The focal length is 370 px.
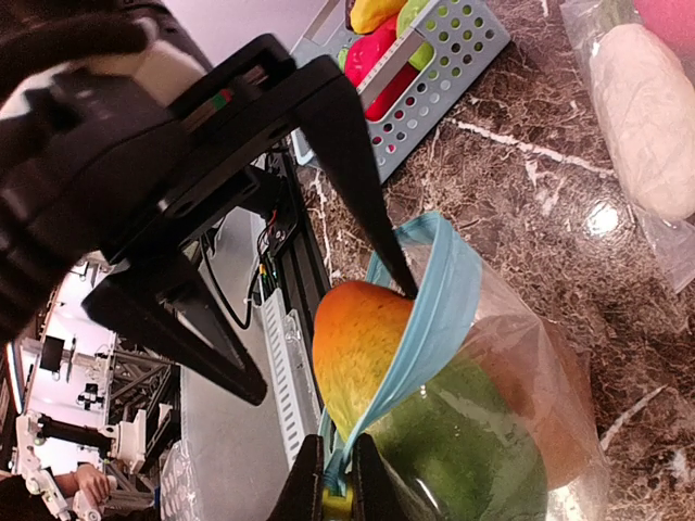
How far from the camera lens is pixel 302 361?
360 millimetres

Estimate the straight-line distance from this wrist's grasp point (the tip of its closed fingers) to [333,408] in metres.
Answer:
0.02

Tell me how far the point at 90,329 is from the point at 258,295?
3.60 m

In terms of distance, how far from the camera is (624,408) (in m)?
0.13

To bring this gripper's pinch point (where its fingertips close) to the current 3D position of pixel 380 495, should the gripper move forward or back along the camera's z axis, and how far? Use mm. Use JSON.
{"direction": "back", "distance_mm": 29}

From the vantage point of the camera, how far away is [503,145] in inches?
9.42

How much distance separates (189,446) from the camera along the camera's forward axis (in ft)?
1.64

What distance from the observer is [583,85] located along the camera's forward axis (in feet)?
0.63

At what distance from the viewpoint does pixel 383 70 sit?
0.24 meters

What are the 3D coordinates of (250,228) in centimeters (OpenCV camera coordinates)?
(-14.3, -5.4, 60.0)

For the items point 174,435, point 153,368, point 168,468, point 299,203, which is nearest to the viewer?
point 299,203

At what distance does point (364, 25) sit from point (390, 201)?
201 mm

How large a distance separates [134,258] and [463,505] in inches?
5.45

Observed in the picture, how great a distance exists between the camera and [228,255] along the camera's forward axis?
65.9 cm

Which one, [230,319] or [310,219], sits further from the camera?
[230,319]

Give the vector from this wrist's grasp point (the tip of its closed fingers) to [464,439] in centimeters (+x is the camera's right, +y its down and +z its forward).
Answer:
(3.4, -0.3, -0.4)

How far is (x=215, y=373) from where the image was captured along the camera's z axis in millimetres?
128

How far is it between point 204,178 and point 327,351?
0.07 m

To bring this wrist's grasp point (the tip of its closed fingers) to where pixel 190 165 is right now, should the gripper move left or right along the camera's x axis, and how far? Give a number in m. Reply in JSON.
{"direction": "left", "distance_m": 0.043}

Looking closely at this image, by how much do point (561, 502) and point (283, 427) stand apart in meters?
0.28

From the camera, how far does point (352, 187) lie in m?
0.11

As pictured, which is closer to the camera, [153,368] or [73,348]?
[73,348]

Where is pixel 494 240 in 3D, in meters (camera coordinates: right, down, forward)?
(0.102, -0.014, 0.227)

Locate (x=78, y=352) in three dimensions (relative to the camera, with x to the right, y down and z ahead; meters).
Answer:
(-2.321, 0.816, 2.721)

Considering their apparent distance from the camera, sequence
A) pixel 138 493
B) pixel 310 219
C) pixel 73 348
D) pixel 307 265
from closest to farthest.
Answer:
pixel 307 265, pixel 310 219, pixel 138 493, pixel 73 348

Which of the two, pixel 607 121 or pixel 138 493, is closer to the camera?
pixel 607 121
